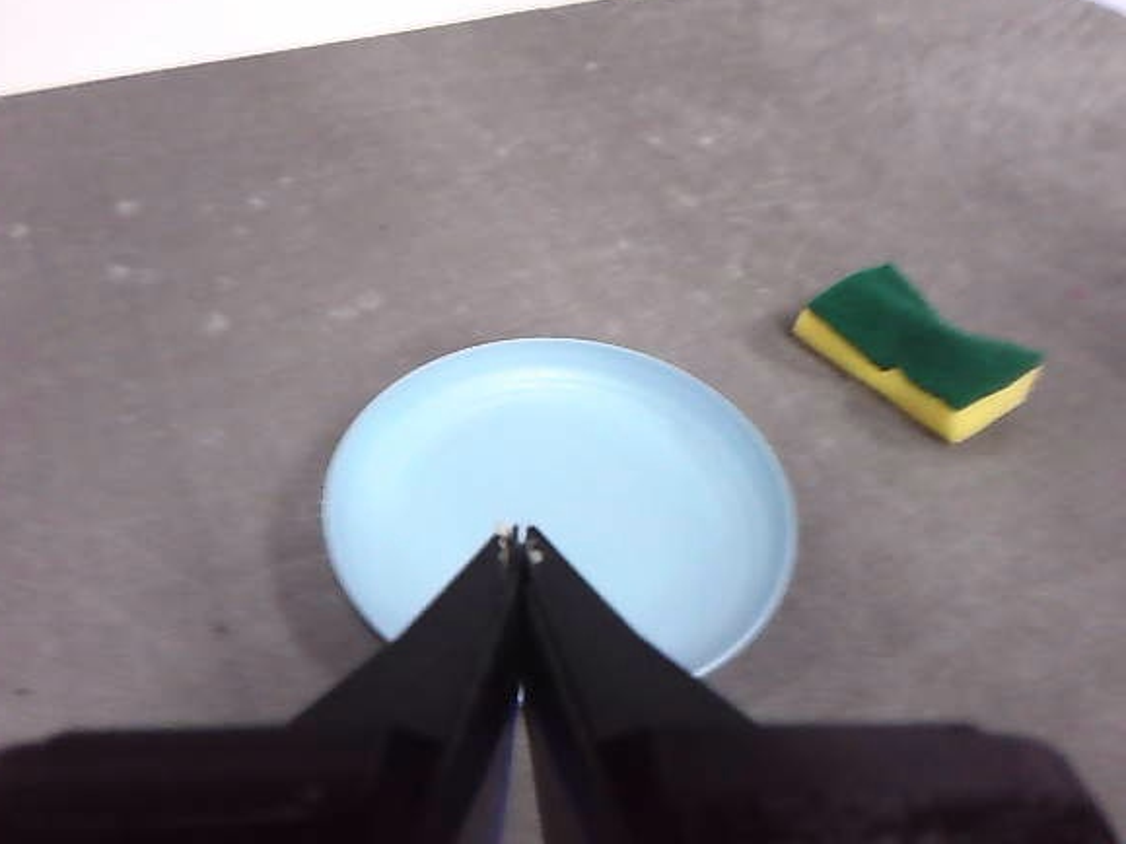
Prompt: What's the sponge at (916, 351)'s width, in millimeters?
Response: 51

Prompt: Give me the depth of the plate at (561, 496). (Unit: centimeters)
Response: 41.0

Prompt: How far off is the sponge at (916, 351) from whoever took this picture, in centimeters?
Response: 45.2

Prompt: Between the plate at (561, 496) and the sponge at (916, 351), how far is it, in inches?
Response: 7.9

